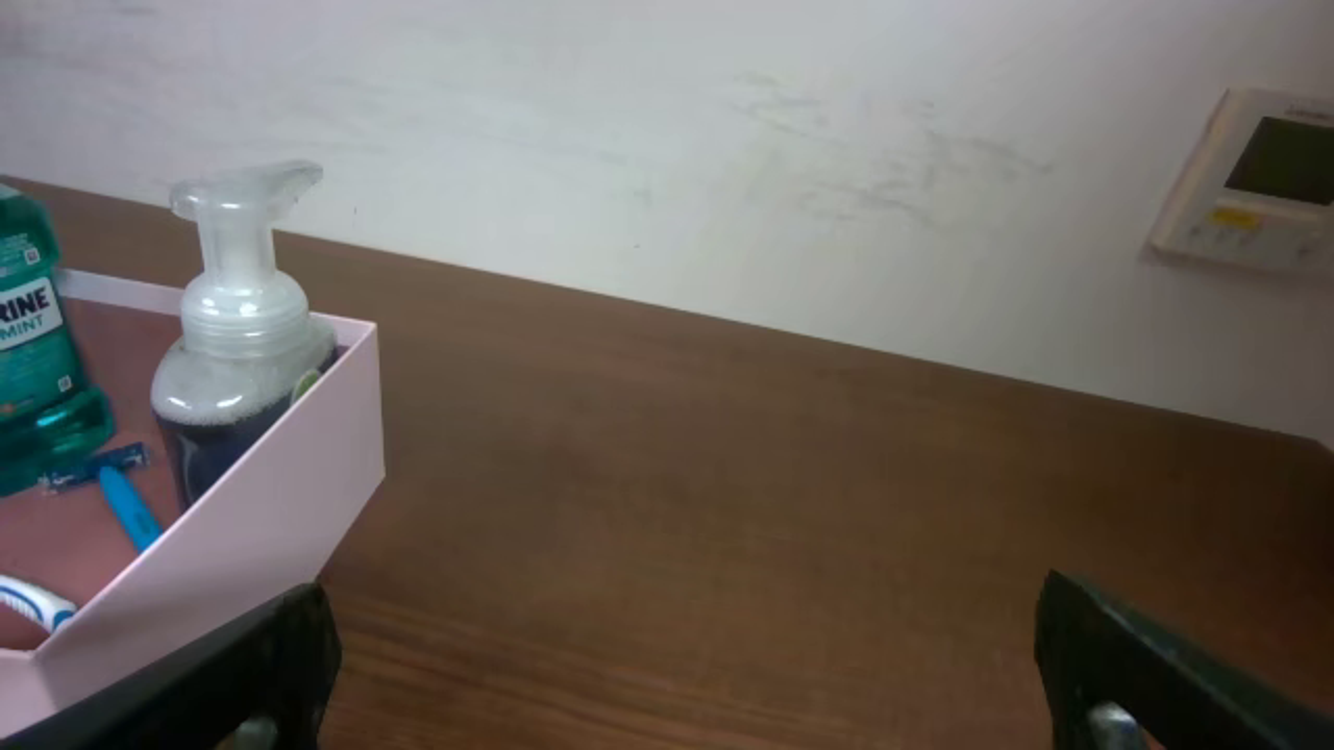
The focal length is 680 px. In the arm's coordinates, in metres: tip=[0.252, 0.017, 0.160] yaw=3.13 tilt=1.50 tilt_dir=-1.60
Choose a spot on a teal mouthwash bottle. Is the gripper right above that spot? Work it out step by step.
Teal mouthwash bottle: pixel (57, 426)
Going straight down, the gripper lands: below the image
Offset right in the image ≈ -0.272 m
Offset up in the image ≈ 0.205 m
Image right, in the arm's axes = (cos(yaw), sin(yaw)) = (cos(3.13), sin(3.13)) = (-1.000, 0.012)
Image up, in the arm's axes = (-sin(yaw), cos(yaw)) = (-0.012, -1.000)
Move = offset right × image right + offset up × image up = -0.272 × (-1.000, 0.012) + 0.205 × (-0.012, -1.000) = (0.270, -0.208) m
New position = tip + move = (0.252, 0.017) + (0.270, -0.208) = (0.522, -0.191) m
Length of the move = √(0.270² + (-0.208)²) = 0.341 m
Lined up (within 0.02 m)? 0.341 ≥ 0.02, so no
